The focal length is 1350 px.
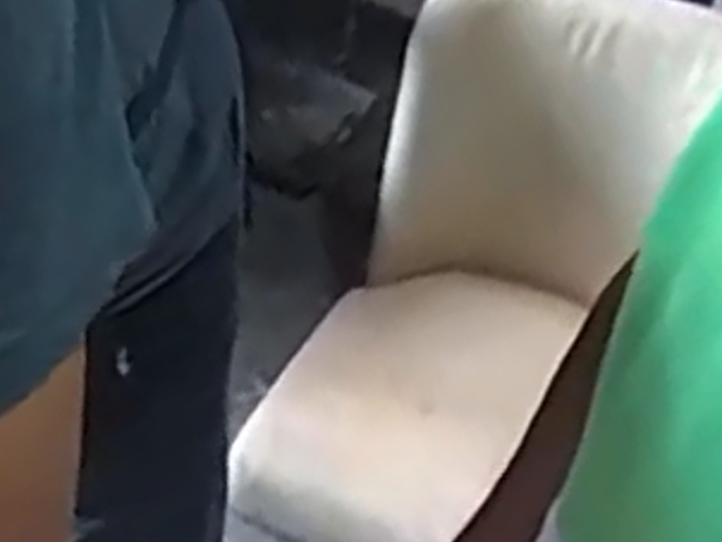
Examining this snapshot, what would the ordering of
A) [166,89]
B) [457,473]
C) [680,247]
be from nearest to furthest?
[680,247]
[166,89]
[457,473]

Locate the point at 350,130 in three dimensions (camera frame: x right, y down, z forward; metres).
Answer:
(-0.018, -0.230, 2.213)

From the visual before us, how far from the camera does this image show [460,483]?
1.587 m

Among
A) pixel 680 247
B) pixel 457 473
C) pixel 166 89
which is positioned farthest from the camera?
pixel 457 473

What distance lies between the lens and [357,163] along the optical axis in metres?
2.216

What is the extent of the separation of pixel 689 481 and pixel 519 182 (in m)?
1.449

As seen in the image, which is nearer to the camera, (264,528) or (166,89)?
(166,89)

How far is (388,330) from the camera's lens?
67.77 inches

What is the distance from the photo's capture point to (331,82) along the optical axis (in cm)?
220.3

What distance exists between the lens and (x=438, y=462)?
161.4 cm

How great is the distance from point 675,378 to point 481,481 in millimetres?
1290

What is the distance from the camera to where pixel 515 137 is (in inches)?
67.60

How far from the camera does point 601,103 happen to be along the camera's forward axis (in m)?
1.717

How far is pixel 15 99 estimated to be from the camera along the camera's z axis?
0.322 m

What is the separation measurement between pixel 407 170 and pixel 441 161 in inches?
1.71

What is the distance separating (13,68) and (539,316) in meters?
1.468

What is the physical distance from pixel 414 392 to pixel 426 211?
0.234 metres

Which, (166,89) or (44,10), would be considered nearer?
(44,10)

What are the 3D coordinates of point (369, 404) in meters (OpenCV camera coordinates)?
(0.008, 0.160, 1.655)

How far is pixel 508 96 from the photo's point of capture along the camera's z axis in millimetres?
1695

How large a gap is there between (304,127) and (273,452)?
0.736m

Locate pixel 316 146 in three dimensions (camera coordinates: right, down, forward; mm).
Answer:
(-72, -201, 2192)

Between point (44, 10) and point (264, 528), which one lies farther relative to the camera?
point (264, 528)
